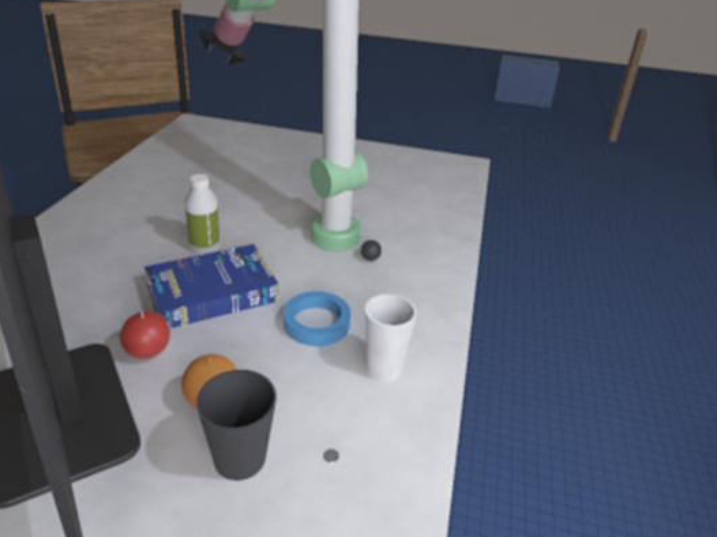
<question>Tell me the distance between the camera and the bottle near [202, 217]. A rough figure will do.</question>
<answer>105 centimeters</answer>
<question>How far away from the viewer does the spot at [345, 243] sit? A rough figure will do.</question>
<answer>112 centimeters</answer>
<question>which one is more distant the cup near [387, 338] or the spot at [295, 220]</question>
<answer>the spot at [295, 220]</answer>
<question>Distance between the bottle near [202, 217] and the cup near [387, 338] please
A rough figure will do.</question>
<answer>43 centimeters</answer>
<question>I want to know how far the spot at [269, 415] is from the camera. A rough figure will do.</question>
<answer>68 centimeters</answer>
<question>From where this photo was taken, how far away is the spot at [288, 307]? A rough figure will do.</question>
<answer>95 centimeters</answer>
